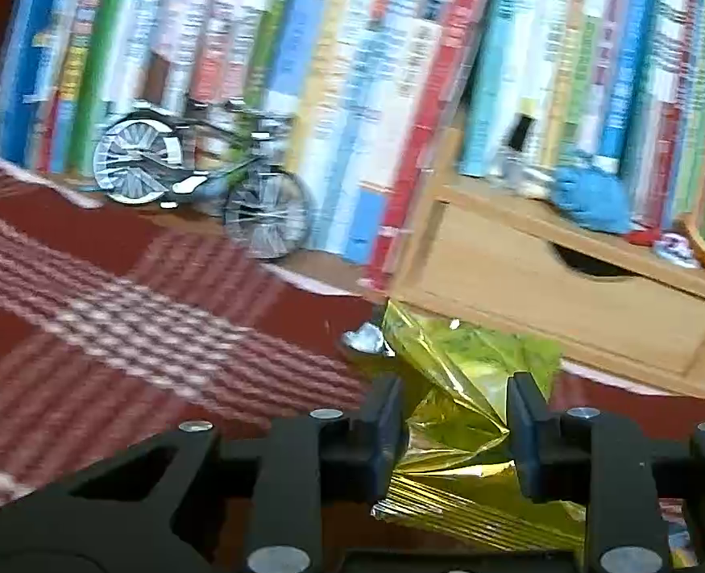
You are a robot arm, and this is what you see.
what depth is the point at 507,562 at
62 mm.
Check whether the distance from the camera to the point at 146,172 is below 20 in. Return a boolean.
True
